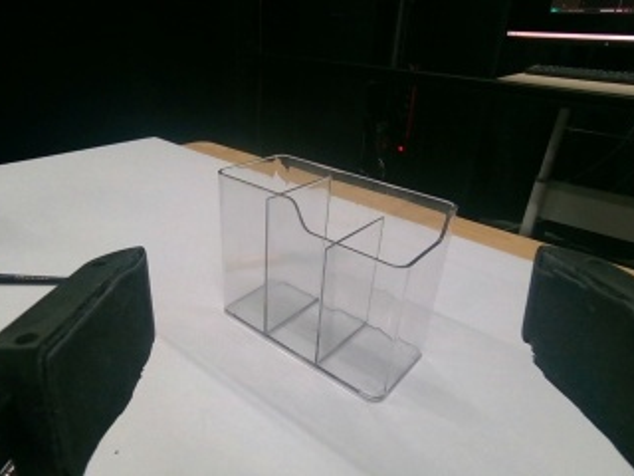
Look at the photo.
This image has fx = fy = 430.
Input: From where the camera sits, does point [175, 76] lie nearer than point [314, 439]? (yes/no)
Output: No
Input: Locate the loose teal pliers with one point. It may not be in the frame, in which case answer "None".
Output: None
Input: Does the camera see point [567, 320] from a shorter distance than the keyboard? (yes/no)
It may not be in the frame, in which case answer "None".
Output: Yes
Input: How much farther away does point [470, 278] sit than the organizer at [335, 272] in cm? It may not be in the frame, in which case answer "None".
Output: 14.8
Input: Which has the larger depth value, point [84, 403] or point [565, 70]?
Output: point [565, 70]
